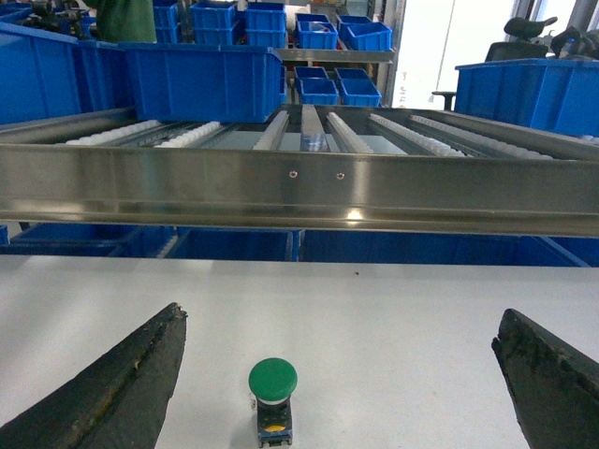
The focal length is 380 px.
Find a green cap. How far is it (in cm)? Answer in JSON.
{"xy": [273, 376], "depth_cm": 28.9}
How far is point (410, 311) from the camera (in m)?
0.47
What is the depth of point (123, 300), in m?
0.46
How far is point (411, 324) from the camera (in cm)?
44.9
